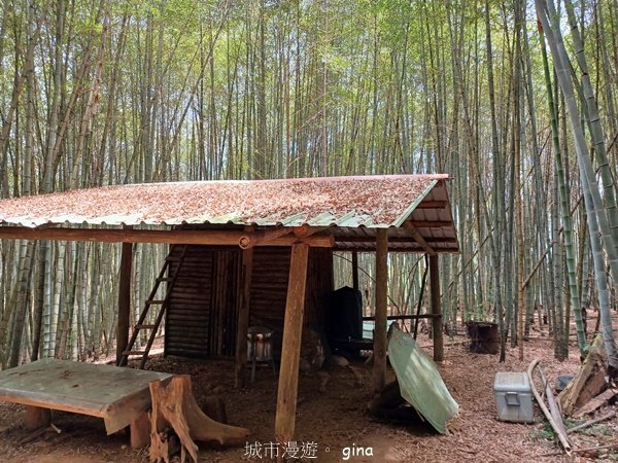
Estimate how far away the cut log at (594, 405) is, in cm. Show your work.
Endpoints: (573, 417), (617, 390)
Actual size ≈ 42.8 cm
Size in pixels = √((617 - 573)² + (417 - 390)²) = 52 px
Focal length ≈ 430 px
Depth = focal length × actual size / size in pixels = 430 × 42.8 / 52 = 353.9 cm
